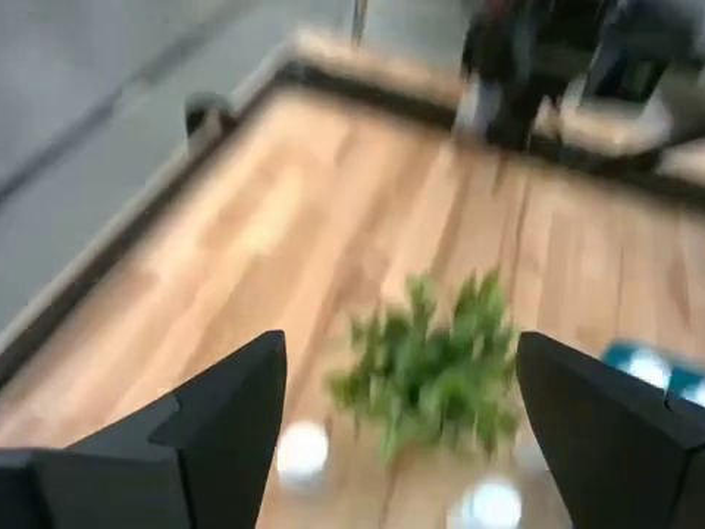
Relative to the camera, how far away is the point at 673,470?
0.06 metres

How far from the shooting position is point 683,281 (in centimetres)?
59.0

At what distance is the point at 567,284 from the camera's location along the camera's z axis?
56.9cm

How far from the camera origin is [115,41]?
2586mm

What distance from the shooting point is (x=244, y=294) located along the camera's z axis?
513mm

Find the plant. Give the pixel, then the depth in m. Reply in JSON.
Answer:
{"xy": [438, 366], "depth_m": 0.349}

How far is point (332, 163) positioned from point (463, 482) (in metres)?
0.44

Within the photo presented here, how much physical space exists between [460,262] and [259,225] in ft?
0.81

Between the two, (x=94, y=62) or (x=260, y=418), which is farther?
(x=94, y=62)

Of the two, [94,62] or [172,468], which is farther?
[94,62]

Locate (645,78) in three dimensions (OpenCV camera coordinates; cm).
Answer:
(28.9, -18.3, 46.0)

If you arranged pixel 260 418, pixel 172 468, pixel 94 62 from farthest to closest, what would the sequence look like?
1. pixel 94 62
2. pixel 260 418
3. pixel 172 468

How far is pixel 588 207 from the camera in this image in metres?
0.66

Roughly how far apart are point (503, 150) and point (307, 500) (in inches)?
22.24

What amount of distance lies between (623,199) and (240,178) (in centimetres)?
54.5

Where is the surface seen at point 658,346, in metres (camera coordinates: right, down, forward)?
(0.345, 0.092, 0.524)

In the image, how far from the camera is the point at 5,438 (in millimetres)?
397

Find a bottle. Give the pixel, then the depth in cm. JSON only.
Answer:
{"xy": [303, 450], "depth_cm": 34.7}

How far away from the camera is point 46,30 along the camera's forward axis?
101.70 inches
